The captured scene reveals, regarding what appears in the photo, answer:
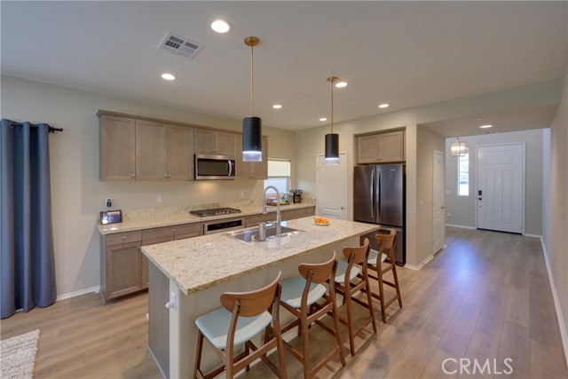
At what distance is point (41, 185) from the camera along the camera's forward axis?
112 inches

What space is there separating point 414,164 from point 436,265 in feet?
5.98

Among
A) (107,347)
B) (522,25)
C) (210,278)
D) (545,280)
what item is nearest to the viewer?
(210,278)

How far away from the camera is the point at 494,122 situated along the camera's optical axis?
3.87 m

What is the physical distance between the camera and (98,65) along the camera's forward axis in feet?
8.26

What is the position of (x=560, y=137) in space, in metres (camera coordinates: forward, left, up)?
(2.94, -3.37, 0.64)

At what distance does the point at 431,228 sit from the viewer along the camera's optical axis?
4637 mm

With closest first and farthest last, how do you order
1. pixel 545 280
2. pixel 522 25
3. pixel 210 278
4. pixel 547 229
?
pixel 210 278, pixel 522 25, pixel 545 280, pixel 547 229

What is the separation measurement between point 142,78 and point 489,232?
852cm

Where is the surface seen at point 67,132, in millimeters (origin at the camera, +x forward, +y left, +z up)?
(3105, 2795, 732)

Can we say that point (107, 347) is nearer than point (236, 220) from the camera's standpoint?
Yes

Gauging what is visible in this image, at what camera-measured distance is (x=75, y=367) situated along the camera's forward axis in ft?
6.56

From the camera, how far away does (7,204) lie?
8.59ft

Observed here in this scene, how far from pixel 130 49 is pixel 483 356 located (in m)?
4.19

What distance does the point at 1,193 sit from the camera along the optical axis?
2.61 metres

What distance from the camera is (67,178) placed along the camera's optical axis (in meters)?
3.12

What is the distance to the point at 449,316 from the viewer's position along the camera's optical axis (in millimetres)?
2699

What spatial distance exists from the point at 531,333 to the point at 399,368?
1581 mm

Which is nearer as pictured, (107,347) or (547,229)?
(107,347)

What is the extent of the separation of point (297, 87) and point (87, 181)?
10.1 feet

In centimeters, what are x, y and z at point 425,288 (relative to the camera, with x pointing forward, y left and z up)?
(338, -198, -138)

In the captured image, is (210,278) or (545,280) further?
(545,280)

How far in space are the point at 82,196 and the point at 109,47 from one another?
6.75ft
